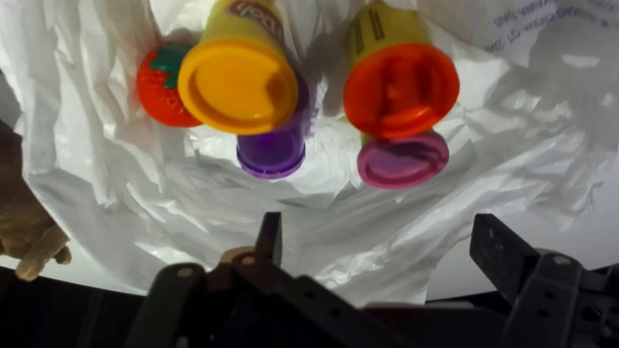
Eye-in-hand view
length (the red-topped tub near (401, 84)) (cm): 7
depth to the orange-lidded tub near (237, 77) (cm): 15
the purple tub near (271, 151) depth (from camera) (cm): 22
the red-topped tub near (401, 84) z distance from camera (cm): 16
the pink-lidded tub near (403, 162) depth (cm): 21
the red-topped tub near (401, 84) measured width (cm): 4
